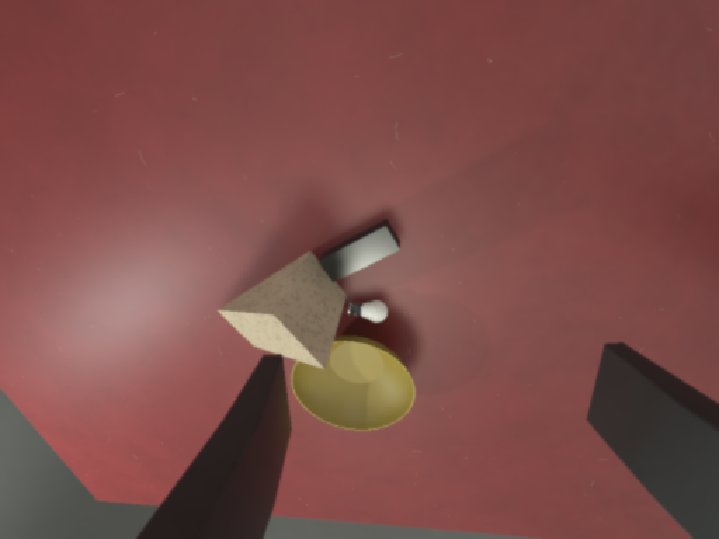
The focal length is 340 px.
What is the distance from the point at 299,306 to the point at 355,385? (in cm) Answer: approximately 15.9cm
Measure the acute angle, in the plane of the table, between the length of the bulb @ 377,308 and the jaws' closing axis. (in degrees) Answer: approximately 4°
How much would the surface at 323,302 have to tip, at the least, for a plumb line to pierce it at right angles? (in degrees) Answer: approximately 90°
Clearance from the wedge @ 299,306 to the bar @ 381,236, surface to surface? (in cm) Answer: approximately 0.6cm
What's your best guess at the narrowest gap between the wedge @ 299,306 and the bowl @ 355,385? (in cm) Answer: approximately 1.3cm
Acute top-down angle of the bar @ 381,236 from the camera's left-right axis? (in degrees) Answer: approximately 32°
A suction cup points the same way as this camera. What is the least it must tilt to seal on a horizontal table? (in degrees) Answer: approximately 30°
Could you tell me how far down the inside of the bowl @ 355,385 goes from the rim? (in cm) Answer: approximately 3.4cm
